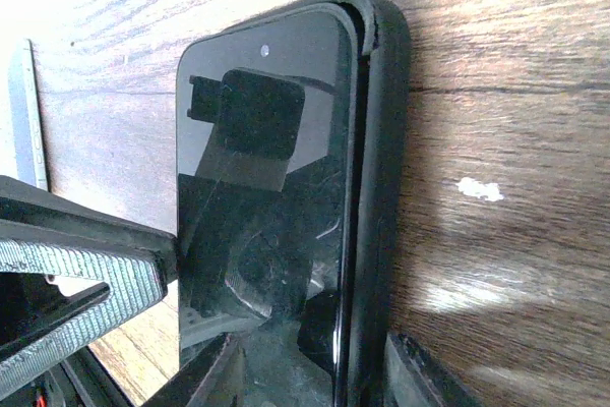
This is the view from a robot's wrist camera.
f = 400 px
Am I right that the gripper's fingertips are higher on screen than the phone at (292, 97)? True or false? False
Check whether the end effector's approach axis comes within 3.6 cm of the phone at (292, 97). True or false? False
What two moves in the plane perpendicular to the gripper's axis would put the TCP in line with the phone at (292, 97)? Left by 0.6 cm, up by 5.6 cm
